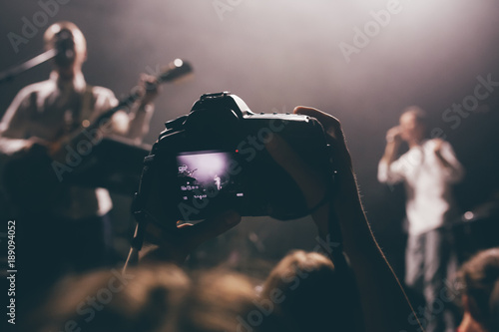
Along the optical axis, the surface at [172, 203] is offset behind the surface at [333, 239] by 2 in.
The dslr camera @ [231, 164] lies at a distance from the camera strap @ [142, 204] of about 3 in.
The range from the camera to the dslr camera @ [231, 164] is 14 in.
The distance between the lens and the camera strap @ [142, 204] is 14 in.
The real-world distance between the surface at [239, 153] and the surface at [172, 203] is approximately 3 in.
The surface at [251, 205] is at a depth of 14 in.
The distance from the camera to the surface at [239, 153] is 14 in.
